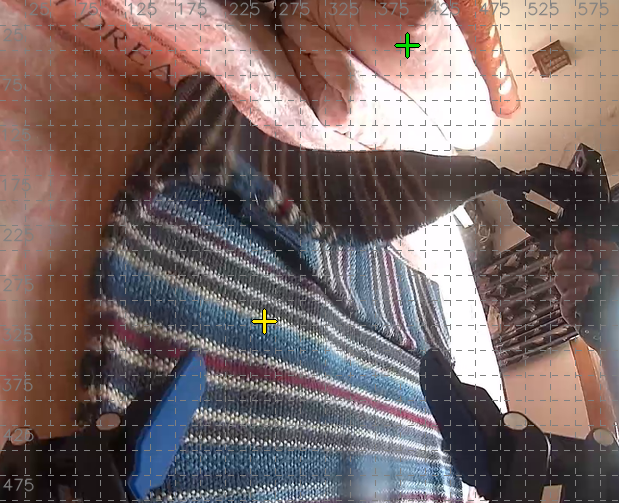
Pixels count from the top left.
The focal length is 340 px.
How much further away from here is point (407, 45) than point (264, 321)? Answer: 23.6 cm behind.
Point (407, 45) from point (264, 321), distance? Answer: ~52.3 cm
